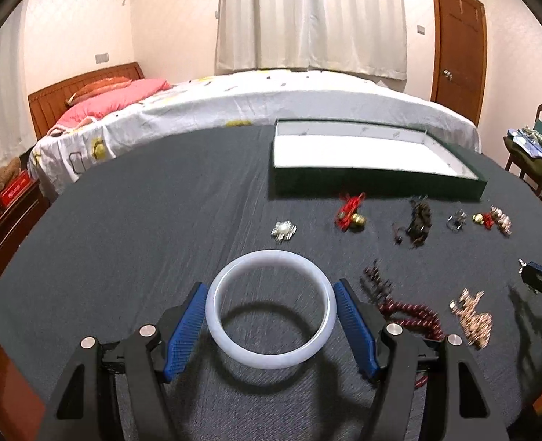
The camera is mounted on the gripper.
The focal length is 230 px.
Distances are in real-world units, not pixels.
The vector from pixel (366, 193) to pixel (402, 65) has a length of 209 centimeters.
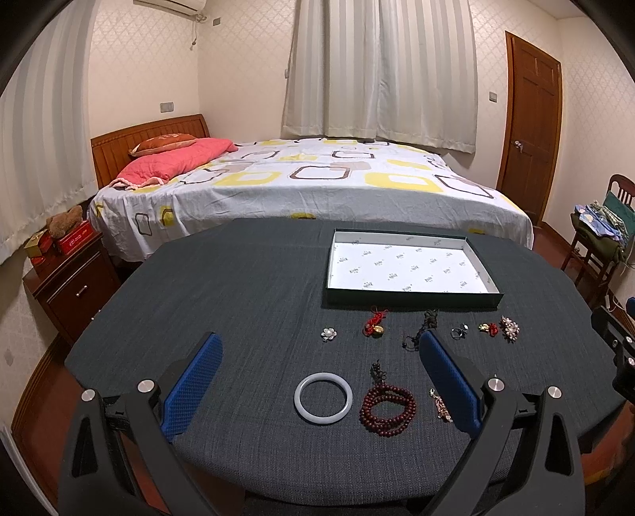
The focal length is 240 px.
The vector from pixel (214, 93) to pixel (235, 66) has a length of 34 centimeters.
